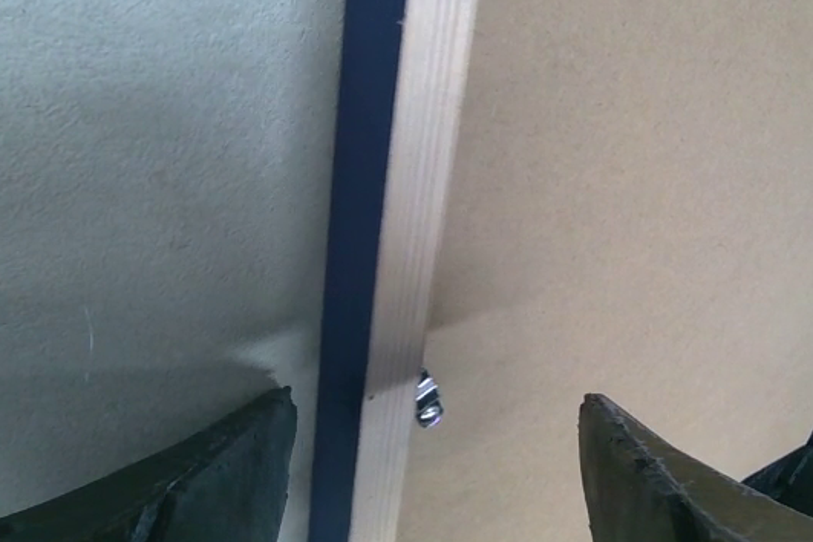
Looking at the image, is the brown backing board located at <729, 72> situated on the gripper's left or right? For the brown backing board located at <729, 72>, it's right.
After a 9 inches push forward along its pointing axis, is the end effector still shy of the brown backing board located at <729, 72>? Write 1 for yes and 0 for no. 0
